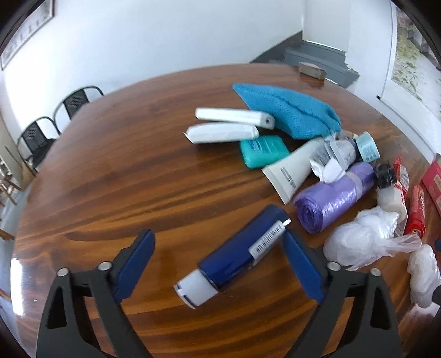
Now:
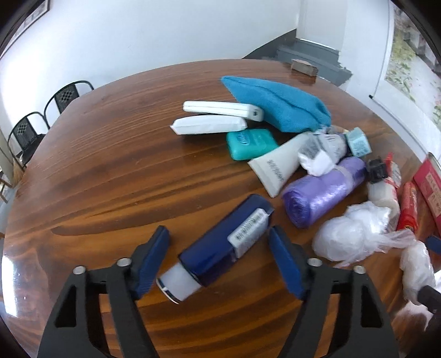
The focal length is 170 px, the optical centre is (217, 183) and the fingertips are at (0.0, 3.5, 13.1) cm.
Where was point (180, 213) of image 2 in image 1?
[196, 219]
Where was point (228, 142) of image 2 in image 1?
[242, 150]
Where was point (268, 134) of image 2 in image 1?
[280, 141]
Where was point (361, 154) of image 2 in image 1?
[370, 159]
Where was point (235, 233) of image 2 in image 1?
[256, 245]
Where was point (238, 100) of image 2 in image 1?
[250, 107]
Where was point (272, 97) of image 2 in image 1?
[284, 104]
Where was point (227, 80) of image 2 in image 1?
[240, 88]
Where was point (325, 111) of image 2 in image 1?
[335, 117]
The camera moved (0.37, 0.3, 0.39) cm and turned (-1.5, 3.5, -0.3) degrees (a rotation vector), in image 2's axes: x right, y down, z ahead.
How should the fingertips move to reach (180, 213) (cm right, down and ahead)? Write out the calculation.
Same point in image 1: (196, 219)
Lens distortion: small
Corrected for the turn = (196, 219) rotated by (1.5, -3.5, 0.3) degrees = (185, 215)
Parallax in x = 185 − 180 = 5 px, too small to triangulate
Depth by eye ≈ 13.7 cm
Right of the camera = (x − centre x) × depth ÷ focal length = (180 − 217) × 13.7 ÷ 170 = -3.0 cm
Down from the camera = (y − centre y) × depth ÷ focal length = (213 − 183) × 13.7 ÷ 170 = 2.4 cm
From the fingertips = (right, down, depth) − fingertips = (-3.0, 2.4, 13.7) − (0.0, 3.5, 13.1) = (-3.0, -1.1, 0.6) cm
Between the fingers? maybe
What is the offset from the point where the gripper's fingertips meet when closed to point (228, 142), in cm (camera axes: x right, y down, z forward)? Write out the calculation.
Same point in image 1: (242, 150)
Lens distortion: small
Corrected for the turn = (242, 150) rotated by (1.5, -3.5, 0.3) degrees = (232, 146)
Parallax in x = 232 − 228 = 4 px, too small to triangulate
Depth by eye ≈ 18.1 cm
Right of the camera = (x − centre x) × depth ÷ focal length = (228 − 217) × 18.1 ÷ 170 = 1.2 cm
Down from the camera = (y − centre y) × depth ÷ focal length = (142 − 183) × 18.1 ÷ 170 = -4.4 cm
From the fingertips = (right, down, depth) − fingertips = (1.2, -4.4, 18.1) − (0.0, 3.5, 13.1) = (1.2, -7.9, 5.0) cm
Between the fingers? no
